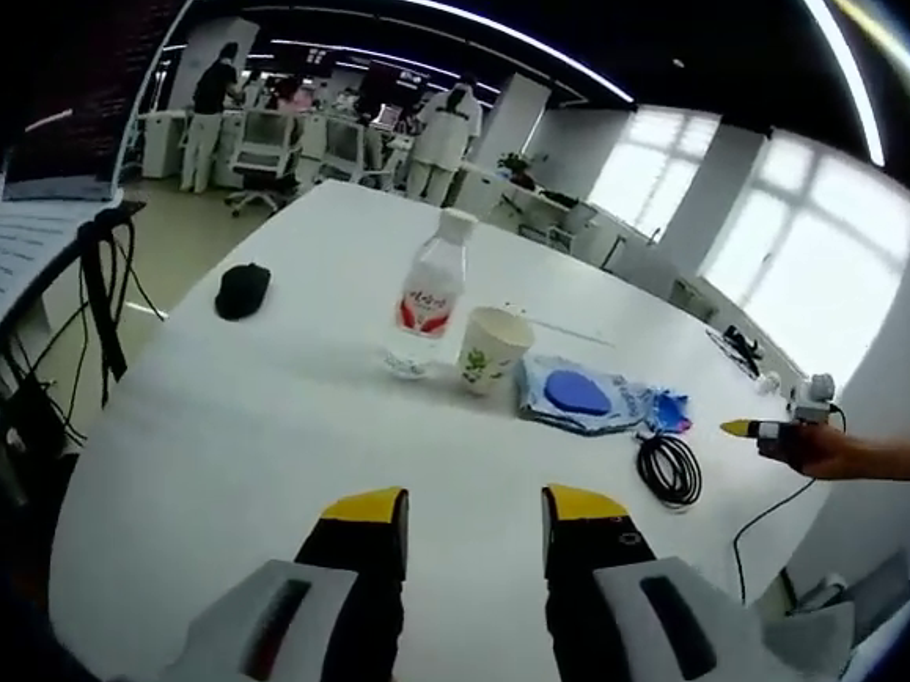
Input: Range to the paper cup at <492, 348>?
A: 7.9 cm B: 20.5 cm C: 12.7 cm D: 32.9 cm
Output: D
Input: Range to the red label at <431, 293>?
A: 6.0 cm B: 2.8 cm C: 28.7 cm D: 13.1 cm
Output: C
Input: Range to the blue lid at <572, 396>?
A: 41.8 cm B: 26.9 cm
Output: A
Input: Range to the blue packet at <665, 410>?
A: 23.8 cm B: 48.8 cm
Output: B
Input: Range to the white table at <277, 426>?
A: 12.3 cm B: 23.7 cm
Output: B
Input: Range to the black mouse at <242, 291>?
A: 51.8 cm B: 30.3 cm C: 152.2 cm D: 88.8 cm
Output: B
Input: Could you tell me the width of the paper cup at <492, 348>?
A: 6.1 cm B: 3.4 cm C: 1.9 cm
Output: A
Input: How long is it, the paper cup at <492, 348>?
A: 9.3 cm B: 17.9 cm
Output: A
